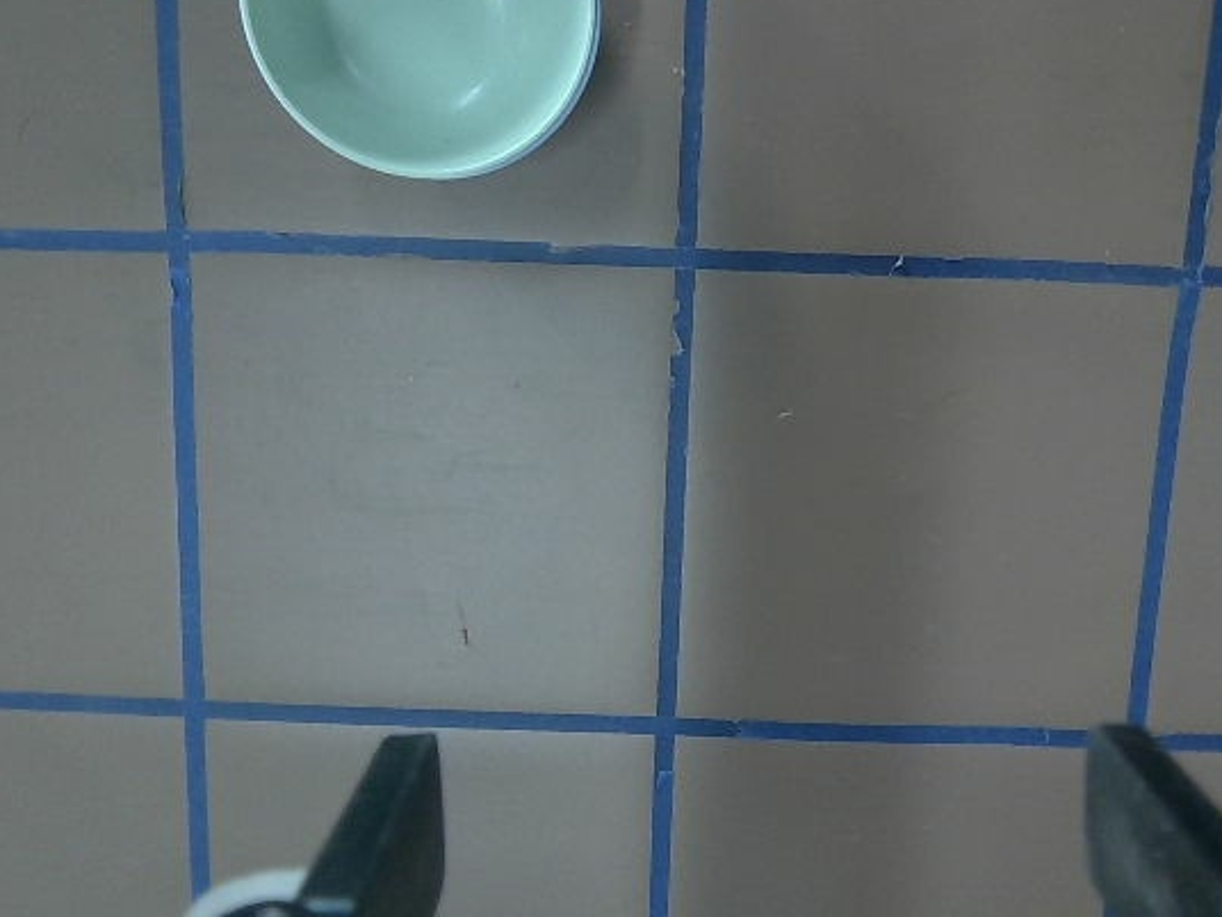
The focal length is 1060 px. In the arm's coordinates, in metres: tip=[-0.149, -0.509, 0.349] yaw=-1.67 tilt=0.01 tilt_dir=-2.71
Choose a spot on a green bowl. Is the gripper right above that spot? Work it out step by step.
Green bowl: at (418, 26)
Spot straight below the gripper: (700, 401)
Error right in the picture ~ -0.123 m
Error up in the picture ~ 0.175 m
Picture right, in the arm's axes = (cos(yaw), sin(yaw)) = (cos(-1.67), sin(-1.67)) = (-0.099, -0.995)
Picture up, in the arm's axes = (-sin(yaw), cos(yaw)) = (0.995, -0.099)
Move = error right * picture right + error up * picture up = -0.123 * (-0.099, -0.995) + 0.175 * (0.995, -0.099) = (0.186, 0.105) m
Target = tip + move = (-0.149, -0.509) + (0.186, 0.105) = (0.037, -0.404) m
Length of the move = sqrt(0.186**2 + 0.105**2) = 0.214 m
Lined up (within 0.02 m)? 0.214 >= 0.02, so no
